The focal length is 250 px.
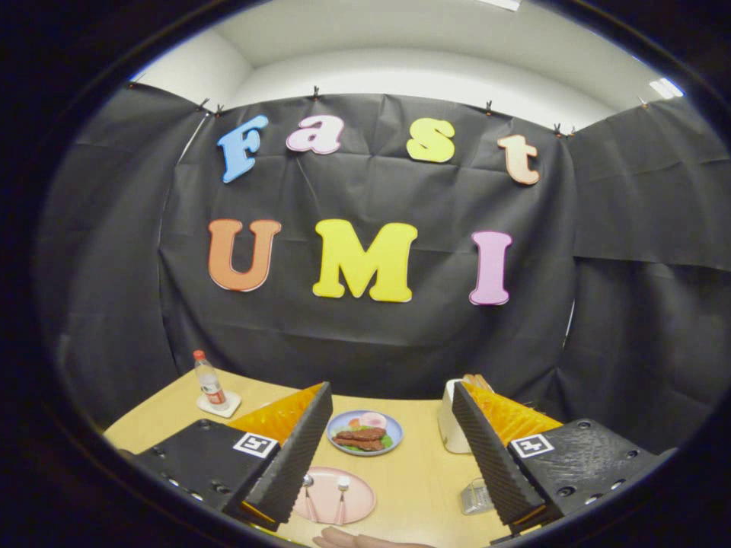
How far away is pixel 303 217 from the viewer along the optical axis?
2.719ft

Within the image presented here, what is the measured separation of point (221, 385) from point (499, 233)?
3.914ft

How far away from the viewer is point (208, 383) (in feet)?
1.63

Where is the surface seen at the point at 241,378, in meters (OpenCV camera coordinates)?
(-0.476, 0.431, 0.744)

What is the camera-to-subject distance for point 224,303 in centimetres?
85.0

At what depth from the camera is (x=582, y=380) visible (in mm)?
570

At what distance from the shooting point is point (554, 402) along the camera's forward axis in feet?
2.20

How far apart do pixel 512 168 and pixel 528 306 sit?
0.65 meters

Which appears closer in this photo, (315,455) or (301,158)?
(315,455)

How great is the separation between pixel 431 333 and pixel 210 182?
1.16 m

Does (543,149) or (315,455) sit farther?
(543,149)

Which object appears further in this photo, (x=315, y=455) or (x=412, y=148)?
(x=412, y=148)

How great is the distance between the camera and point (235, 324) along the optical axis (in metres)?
0.85

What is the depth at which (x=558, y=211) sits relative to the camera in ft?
2.47

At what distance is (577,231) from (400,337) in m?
0.89

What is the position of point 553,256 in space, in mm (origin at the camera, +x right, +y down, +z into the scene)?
(739, -90, 761)

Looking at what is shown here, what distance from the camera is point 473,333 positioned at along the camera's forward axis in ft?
2.71

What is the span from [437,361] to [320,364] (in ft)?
1.43

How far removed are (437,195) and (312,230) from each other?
1.514ft

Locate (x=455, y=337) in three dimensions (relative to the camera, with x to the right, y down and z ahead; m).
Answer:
(0.325, 0.268, 0.828)

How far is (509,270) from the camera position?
2.628ft
